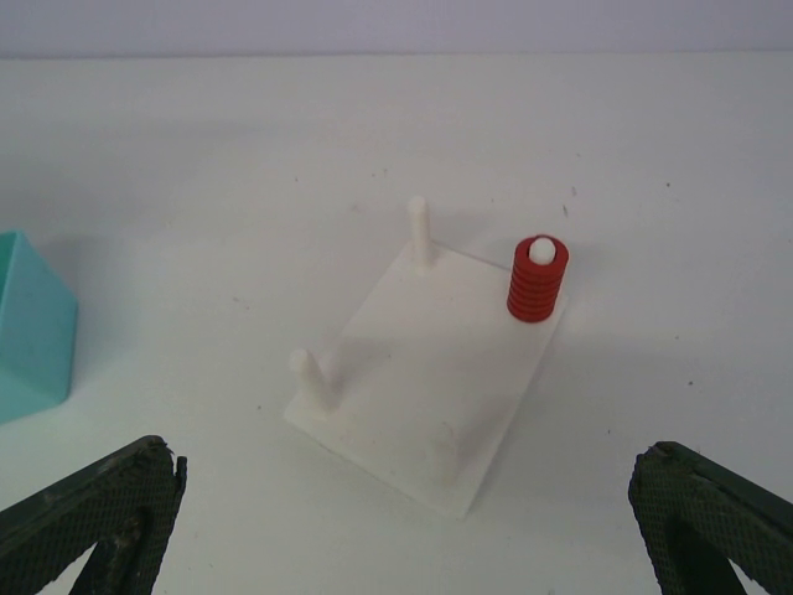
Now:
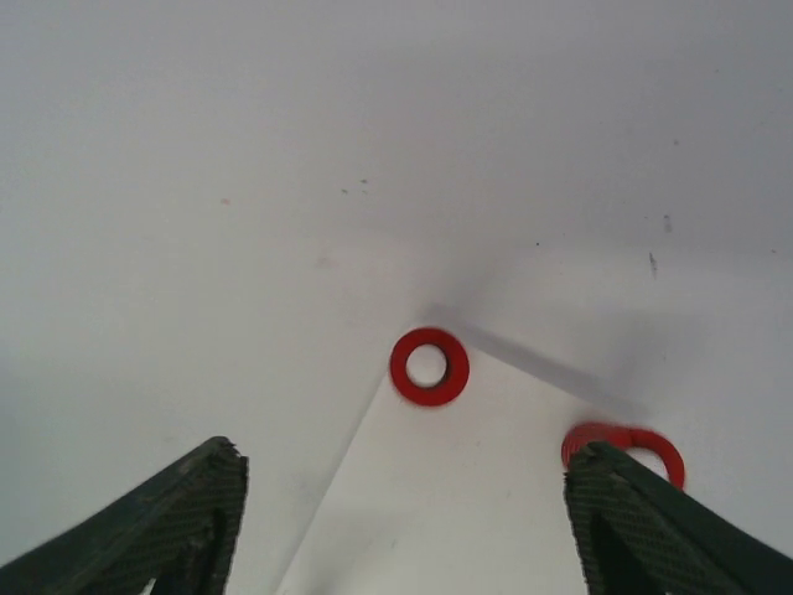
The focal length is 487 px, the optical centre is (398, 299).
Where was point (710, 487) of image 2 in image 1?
[609, 324]
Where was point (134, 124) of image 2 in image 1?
[253, 146]
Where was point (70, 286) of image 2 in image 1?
[196, 220]
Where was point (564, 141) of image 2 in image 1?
[514, 154]
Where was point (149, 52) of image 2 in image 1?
[269, 115]
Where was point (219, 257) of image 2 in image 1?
[294, 206]
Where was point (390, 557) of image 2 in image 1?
[385, 357]
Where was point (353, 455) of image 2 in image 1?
[366, 304]
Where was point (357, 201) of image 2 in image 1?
[384, 180]
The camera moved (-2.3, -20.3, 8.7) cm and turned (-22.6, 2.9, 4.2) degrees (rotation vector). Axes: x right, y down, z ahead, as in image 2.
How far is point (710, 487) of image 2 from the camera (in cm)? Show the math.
Match in image 1: (609, 324)
Lens distortion: small
With the camera's turn undone = (609, 324) rotated by (22.6, -2.9, -4.2) degrees = (587, 111)
Shift in y = 111 − 487 = -376 px
Pixels from centre = 111 − 299 = -188 px
Depth = (focal length × move down − pixels from centre × move ahead) ÷ shift = (487 × (-20.3) − (-188) × 8.7) ÷ (-376) = (-9886.1 − (-1635.6)) ÷ (-376) = -8250.5 ÷ (-376) = 21.9 cm
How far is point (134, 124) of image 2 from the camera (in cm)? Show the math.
Match in image 1: (253, 146)
Lens distortion: small
With the camera's turn undone = (253, 146) rotated by (22.6, -2.9, -4.2) degrees = (164, -100)
Shift in y = -100 − 124 = -224 px
Pixels from centre = -100 − 299 = -399 px
Depth = (focal length × move down − pixels from centre × move ahead) ÷ shift = (487 × (-20.3) − (-399) × 8.7) ÷ (-224) = (-9886.1 − (-3471.3)) ÷ (-224) = -6414.8 ÷ (-224) = 28.6 cm
